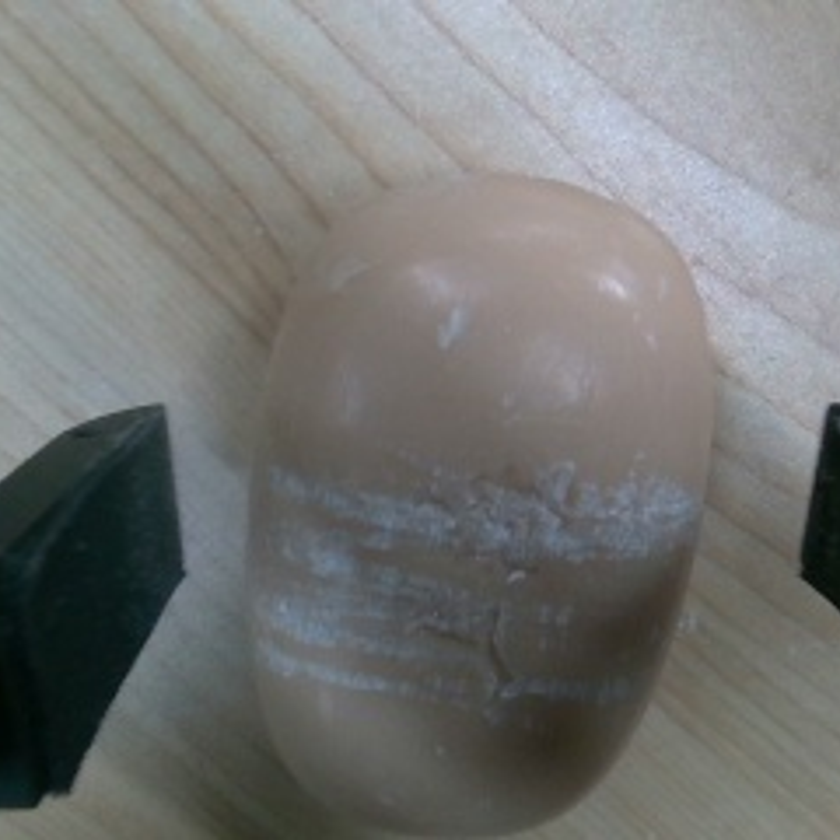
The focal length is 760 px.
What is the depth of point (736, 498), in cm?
11.6
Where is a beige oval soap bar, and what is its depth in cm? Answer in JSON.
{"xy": [484, 453], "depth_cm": 7.0}
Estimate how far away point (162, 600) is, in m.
0.088
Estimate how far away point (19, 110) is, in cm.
9.9
